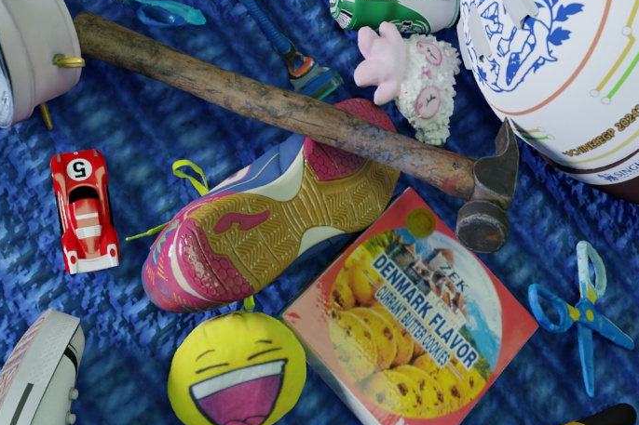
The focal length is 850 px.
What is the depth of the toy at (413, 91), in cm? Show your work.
Opposite edges: (426, 34), (426, 143)
Actual span across the line of sight ≈ 8.8 cm
Span in the image = 143 - 34 = 109 px
Depth = focal length * actual span / span in the image = 850 * 8.8 / 109 = 68.6 cm
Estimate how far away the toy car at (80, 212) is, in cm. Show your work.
Opposite edges: (76, 151), (94, 271)
Actual span across the line of sight ≈ 8.6 cm
Span in the image = sqrt((94 - 76)^2 + (271 - 151)^2) = 121 px
Depth = focal length * actual span / span in the image = 850 * 8.6 / 121 = 60.4 cm
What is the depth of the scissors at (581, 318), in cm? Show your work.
Opposite edges: (528, 291), (594, 388)
Actual span across the line of sight ≈ 9.2 cm
Span in the image = sqrt((594 - 528)^2 + (388 - 291)^2) = 117 px
Depth = focal length * actual span / span in the image = 850 * 9.2 / 117 = 66.8 cm
